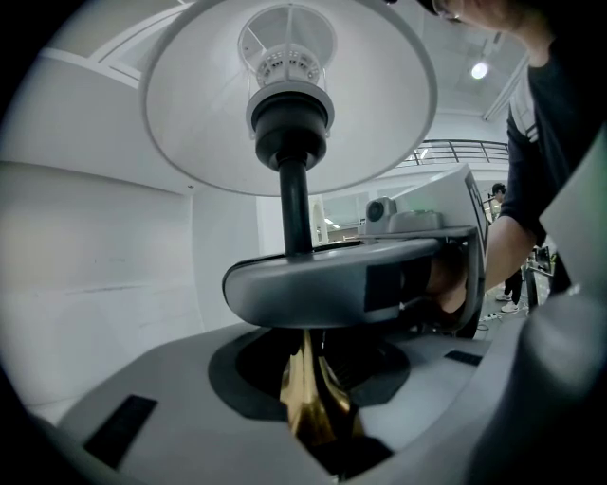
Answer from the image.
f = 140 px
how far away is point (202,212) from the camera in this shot 313 millimeters
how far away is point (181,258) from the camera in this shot 298 millimeters
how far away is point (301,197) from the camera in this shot 74 millimeters
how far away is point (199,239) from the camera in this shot 313 millimeters
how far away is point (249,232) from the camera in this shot 259 millimeters
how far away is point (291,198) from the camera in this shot 73 millimeters
